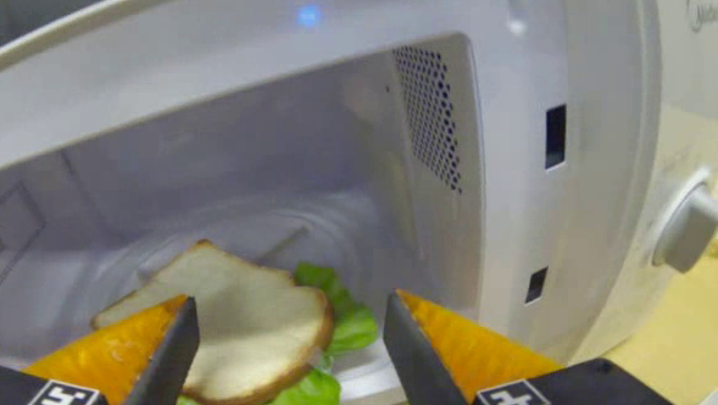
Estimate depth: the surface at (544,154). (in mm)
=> 132 millimeters or so.
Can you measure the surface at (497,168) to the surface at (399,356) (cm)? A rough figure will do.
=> I get 8 centimeters.
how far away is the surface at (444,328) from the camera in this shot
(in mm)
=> About 124 millimeters.
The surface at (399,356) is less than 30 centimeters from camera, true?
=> yes
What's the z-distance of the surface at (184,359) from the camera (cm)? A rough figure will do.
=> Estimated at 12 centimeters.
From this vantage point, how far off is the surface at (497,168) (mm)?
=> 132 millimeters or so.
